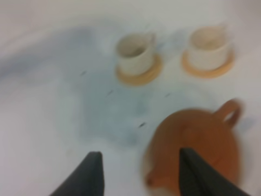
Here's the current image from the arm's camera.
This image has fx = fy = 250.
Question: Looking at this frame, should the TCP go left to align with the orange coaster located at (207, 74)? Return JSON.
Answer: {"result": false}

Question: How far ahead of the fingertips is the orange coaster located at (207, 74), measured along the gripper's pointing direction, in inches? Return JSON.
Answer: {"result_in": 9.1}

